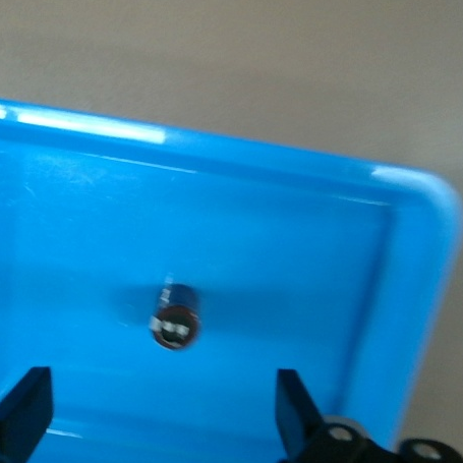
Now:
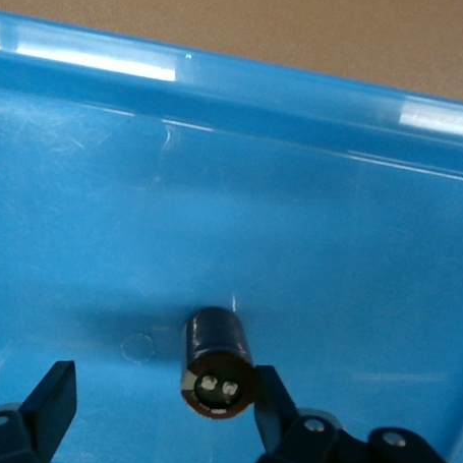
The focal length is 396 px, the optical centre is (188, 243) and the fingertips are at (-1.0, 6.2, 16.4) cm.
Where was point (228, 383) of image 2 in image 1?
[182, 327]
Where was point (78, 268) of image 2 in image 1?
[86, 258]
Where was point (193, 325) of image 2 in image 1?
[162, 291]
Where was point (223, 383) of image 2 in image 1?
[179, 327]
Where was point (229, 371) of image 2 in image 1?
[183, 319]
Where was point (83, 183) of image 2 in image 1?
[90, 203]
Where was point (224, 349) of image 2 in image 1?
[178, 304]
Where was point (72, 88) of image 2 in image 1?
[82, 144]
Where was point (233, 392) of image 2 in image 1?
[186, 333]
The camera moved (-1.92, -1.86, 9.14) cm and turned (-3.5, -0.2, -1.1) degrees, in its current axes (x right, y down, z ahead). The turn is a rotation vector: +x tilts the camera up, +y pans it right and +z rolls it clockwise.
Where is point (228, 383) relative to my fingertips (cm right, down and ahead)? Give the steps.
In image 1: (182, 327)
Lens distortion: small
Without the rotation = (182, 327) rotated by (3.5, 0.2, 1.1) degrees = (182, 302)
Disparity in y = 302 - 383 = -81 px
Pixels from centre = 302 - 243 = 59 px
Depth = (focal length × move down - pixels from centre × move ahead) / disparity = (396 × (-1.86) - 59 × 9.14) / (-81) = (-736.56 - 539.26) / (-81) = -1275.82 / (-81) = 15.8 cm
Right of the camera = (x - centre x) × depth / focal length = (228 - 188) × 15.8 / 396 = 1.6 cm
Down from the camera = (y - centre y) × depth / focal length = (383 - 243) × 15.8 / 396 = 5.6 cm
From the fingertips = (right, down, depth) - fingertips = (1.6, 5.6, 15.8) - (-1.0, 6.2, 16.4) = (2.6, -0.6, -0.6) cm
Between the fingers? maybe
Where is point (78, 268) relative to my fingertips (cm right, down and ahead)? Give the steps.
In image 1: (86, 258)
Lens distortion: small
Without the rotation = (86, 258) rotated by (3.5, 0.2, 1.1) degrees = (87, 232)
Disparity in y = 232 - 268 = -36 px
Pixels from centre = 232 - 243 = -11 px
Depth = (focal length × move down - pixels from centre × move ahead) / disparity = (396 × (-1.86) - (-11) × 9.14) / (-36) = (-736.56 - (-100.54)) / (-36) = -636.02 / (-36) = 17.7 cm
Right of the camera = (x - centre x) × depth / focal length = (78 - 188) × 17.7 / 396 = -4.9 cm
Down from the camera = (y - centre y) × depth / focal length = (268 - 243) × 17.7 / 396 = 1.1 cm
From the fingertips = (right, down, depth) - fingertips = (-4.9, 1.1, 17.7) - (-1.0, 6.2, 16.4) = (-3.9, -5.1, 1.3) cm
Between the fingers? no
